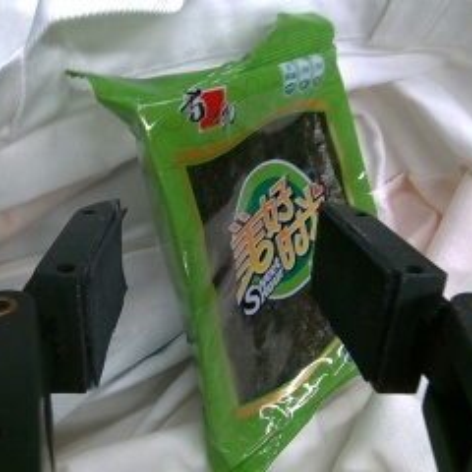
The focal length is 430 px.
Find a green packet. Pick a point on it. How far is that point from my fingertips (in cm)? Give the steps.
Where the fingertips would meet: pixel (228, 243), depth ≈ 11.2 cm
Green packet: pixel (240, 124), depth ≈ 14.0 cm
Ahead = object depth - fingertip depth = 14.0 - 11.2 = 2.8 cm
Right of the fingertips ≈ 0.7 cm
Down from the fingertips ≈ -3.8 cm
Straight-line distance = √(ahead² + right² + down²) = √(2.8² + 0.7² + (-3.8)²) = 4.8 cm
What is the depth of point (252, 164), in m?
0.15
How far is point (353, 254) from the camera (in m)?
0.09
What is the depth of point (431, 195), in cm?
23.7
